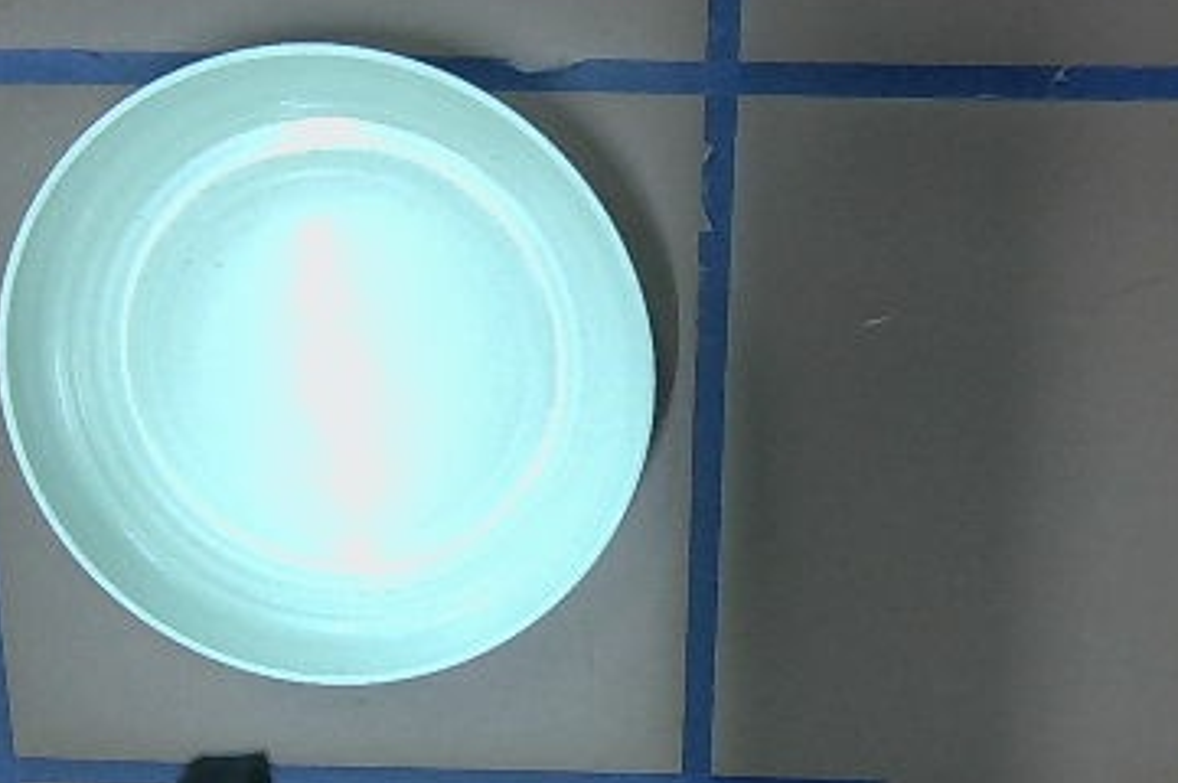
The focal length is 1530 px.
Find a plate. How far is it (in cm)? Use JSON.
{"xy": [327, 334], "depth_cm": 47.2}
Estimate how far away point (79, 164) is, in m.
0.442
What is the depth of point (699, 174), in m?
0.461
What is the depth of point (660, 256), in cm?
46.8
